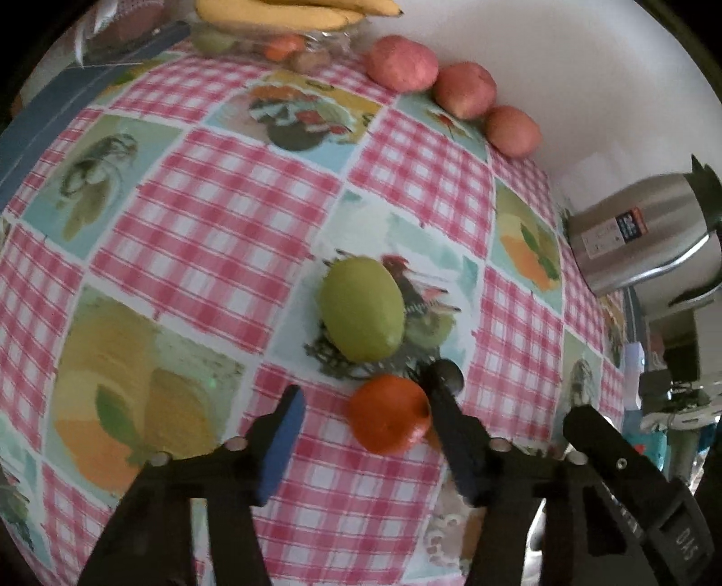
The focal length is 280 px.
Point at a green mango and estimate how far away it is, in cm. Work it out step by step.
Location: (359, 298)
Edges: (352, 257), (373, 361)
Apparent size = sqrt((373 - 352)**2 + (361 - 257)**2) = 106 px
True size ~ 4.8 cm
Depth = focal length * true size / apparent size = 280 * 4.8 / 106 = 12.7 cm
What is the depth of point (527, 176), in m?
0.28
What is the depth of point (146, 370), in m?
0.10
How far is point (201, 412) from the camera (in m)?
0.11
